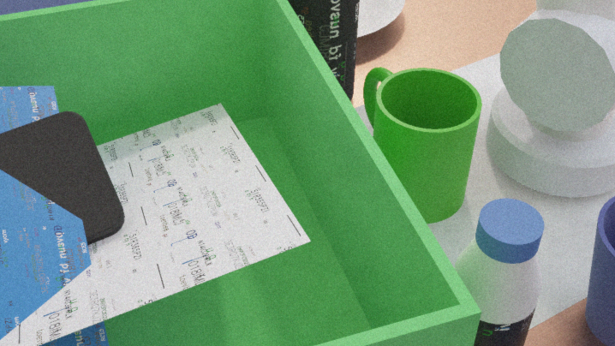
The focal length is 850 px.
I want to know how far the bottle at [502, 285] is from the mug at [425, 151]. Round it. about 14 cm
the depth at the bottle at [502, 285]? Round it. about 40 cm
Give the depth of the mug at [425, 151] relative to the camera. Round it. about 52 cm
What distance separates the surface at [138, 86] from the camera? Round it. about 58 cm
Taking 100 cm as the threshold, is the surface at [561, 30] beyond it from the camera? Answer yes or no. no
